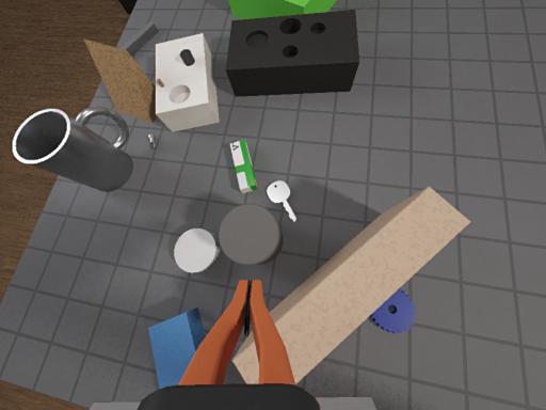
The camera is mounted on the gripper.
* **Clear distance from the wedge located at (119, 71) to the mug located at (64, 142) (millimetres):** 40 mm
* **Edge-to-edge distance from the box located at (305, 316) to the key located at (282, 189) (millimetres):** 60 mm
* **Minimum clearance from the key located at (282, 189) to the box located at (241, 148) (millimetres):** 13 mm
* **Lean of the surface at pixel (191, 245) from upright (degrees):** 90°
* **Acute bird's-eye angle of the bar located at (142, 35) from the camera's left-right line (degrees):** 51°
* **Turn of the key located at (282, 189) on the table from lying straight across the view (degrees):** 63°
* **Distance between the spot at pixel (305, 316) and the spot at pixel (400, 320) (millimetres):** 135 mm
